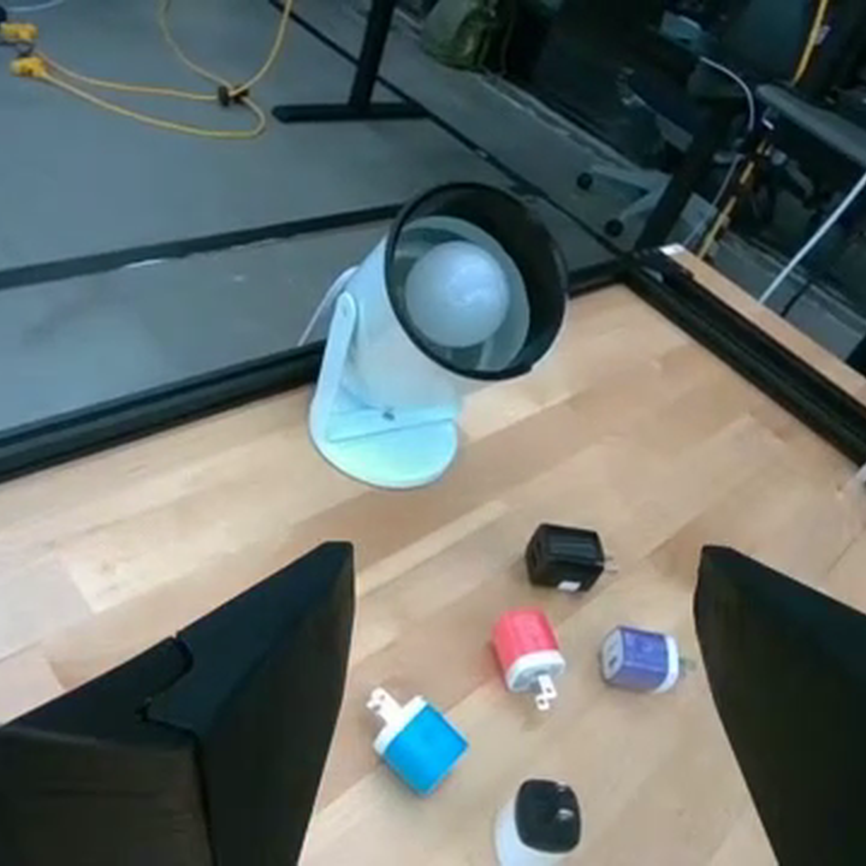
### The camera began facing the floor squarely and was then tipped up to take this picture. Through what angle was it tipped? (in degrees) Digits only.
50

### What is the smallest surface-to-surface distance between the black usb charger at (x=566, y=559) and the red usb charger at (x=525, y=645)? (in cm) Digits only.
5

